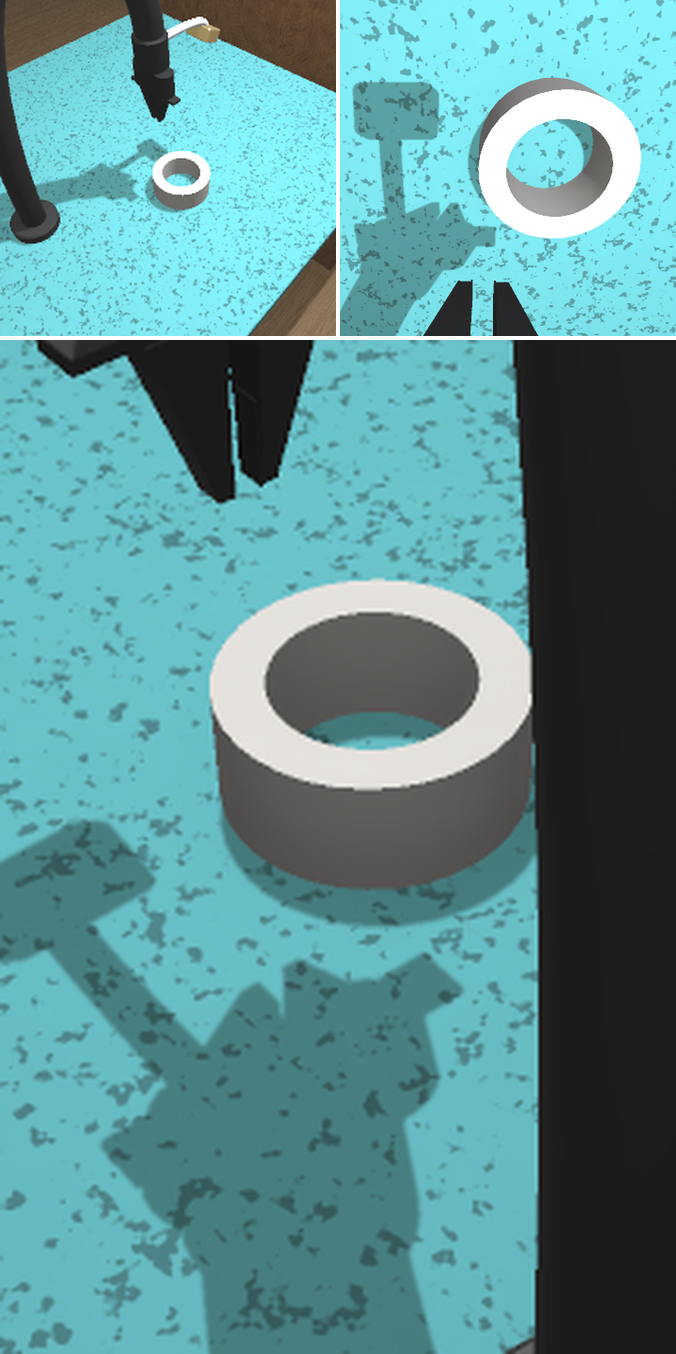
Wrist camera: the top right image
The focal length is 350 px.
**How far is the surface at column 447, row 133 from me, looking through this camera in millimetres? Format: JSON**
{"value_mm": 281}

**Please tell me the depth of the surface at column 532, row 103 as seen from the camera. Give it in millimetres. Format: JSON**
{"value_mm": 227}

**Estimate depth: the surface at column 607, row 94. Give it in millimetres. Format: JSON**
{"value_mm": 277}

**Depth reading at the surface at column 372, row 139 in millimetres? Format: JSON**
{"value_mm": 278}

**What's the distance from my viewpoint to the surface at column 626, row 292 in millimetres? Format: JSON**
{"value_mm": 362}

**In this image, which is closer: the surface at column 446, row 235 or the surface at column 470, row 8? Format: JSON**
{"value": "surface at column 470, row 8"}

